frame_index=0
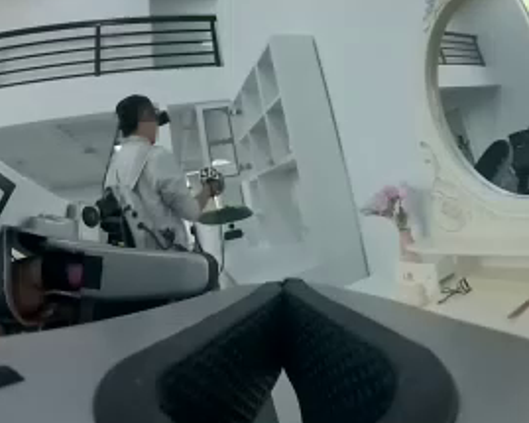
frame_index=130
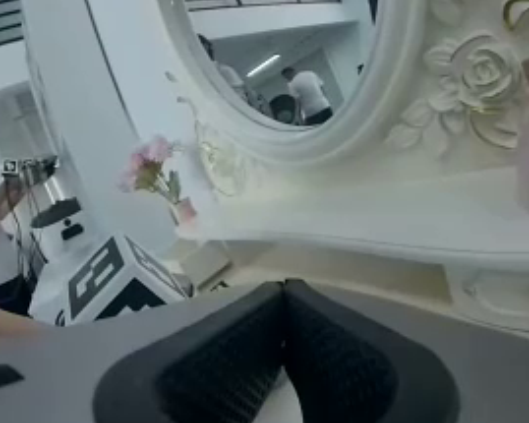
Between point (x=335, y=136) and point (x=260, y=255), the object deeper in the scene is point (x=260, y=255).
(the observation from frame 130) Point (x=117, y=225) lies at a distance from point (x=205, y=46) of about 30 inches.
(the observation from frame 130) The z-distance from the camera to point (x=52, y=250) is 78 inches.
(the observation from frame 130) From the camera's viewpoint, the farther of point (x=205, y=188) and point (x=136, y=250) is point (x=205, y=188).
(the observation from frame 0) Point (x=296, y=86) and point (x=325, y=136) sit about 12 inches from each other.
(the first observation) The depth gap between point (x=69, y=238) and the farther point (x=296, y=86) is 46 inches.
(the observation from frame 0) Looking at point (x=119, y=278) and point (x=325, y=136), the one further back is point (x=325, y=136).
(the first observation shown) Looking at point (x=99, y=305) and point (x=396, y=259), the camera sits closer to point (x=99, y=305).
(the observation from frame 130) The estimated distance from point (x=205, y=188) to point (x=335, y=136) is 20 inches.
